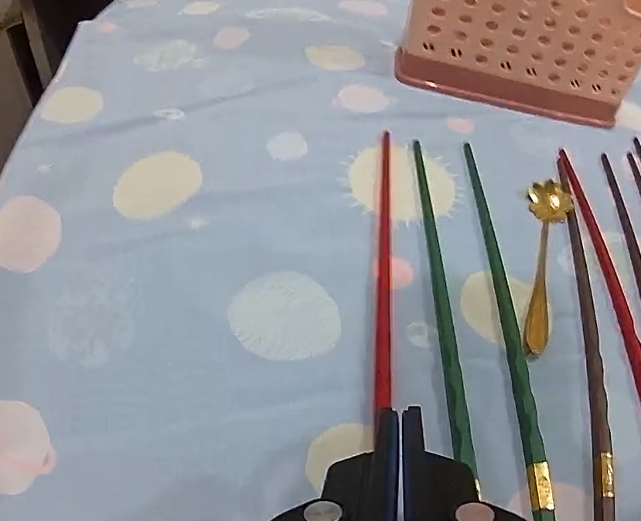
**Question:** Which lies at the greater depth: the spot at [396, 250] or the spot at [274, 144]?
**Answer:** The spot at [274, 144]

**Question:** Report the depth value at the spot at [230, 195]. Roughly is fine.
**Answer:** 10in

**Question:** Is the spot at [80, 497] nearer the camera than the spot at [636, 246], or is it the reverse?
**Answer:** The spot at [80, 497]

